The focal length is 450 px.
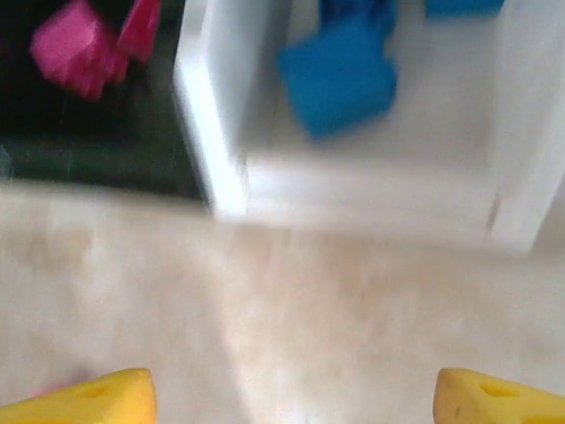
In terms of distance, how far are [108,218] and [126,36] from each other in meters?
0.090

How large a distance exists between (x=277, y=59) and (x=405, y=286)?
11.0 cm

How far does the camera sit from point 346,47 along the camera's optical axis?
0.569ft

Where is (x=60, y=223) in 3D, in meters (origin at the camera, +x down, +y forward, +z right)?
(0.006, 0.240, -0.120)

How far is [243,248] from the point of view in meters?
0.212

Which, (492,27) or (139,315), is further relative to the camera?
(139,315)

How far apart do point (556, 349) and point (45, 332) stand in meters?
0.244

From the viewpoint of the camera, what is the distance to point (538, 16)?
0.142m

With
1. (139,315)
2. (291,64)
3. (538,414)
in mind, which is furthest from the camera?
(139,315)

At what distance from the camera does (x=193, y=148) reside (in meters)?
0.163

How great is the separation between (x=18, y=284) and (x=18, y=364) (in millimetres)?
43

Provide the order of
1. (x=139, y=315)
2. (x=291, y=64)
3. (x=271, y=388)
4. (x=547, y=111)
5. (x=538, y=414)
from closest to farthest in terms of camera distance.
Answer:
(x=538, y=414)
(x=547, y=111)
(x=291, y=64)
(x=271, y=388)
(x=139, y=315)

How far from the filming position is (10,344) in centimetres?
23.9

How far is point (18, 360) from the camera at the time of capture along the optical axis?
23.6cm

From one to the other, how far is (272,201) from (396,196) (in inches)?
1.84

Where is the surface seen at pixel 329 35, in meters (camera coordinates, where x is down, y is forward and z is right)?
(-0.069, 0.175, 0.019)

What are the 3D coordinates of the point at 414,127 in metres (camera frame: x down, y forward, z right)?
(-0.037, 0.196, 0.059)

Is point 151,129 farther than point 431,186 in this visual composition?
Yes

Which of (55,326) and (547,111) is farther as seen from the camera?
(55,326)

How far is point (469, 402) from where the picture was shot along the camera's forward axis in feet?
0.245

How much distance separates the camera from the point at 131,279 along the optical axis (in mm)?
225

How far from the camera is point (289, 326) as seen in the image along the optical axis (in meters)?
0.202

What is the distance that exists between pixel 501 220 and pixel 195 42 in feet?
0.381
